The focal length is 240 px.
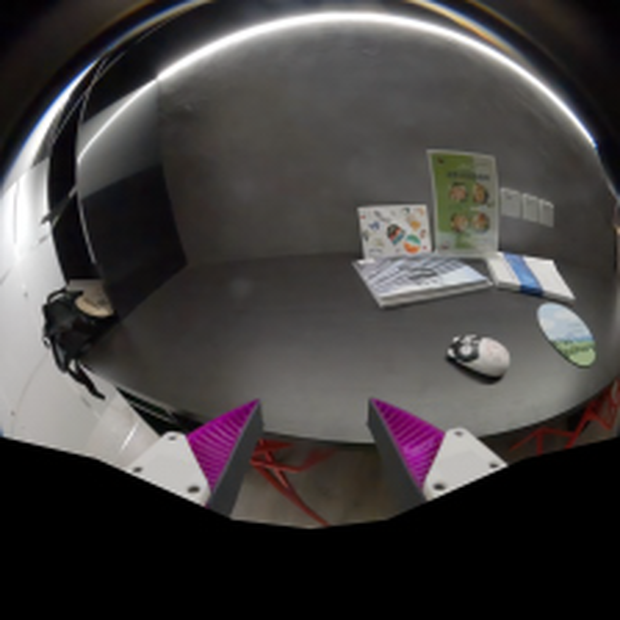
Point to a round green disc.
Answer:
[568,336]

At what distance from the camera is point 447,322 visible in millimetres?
392

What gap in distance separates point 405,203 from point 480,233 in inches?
9.63

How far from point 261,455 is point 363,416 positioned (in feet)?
1.214

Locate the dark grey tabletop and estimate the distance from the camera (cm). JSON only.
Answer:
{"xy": [278, 319], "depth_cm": 48.1}

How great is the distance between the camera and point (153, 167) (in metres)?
0.638

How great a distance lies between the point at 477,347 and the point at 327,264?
48.5cm

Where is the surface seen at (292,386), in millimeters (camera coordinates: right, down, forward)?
(-26, 108, 329)

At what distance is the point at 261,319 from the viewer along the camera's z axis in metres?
0.490

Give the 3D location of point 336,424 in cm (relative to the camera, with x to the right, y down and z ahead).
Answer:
(3.1, 13.8, 26.5)

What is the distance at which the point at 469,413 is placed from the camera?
0.232 m

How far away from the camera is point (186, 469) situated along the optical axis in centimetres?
7.0

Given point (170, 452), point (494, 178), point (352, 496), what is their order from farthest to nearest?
point (352, 496) → point (494, 178) → point (170, 452)

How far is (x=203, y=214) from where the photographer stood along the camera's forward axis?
778mm

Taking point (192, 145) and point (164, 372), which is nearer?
point (164, 372)

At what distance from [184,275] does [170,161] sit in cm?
46.5

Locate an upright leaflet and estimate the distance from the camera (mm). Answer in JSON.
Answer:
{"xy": [460, 195], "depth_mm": 507}

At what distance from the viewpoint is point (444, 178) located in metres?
0.498

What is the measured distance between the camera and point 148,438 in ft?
4.252

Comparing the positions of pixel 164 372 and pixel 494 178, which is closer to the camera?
pixel 164 372
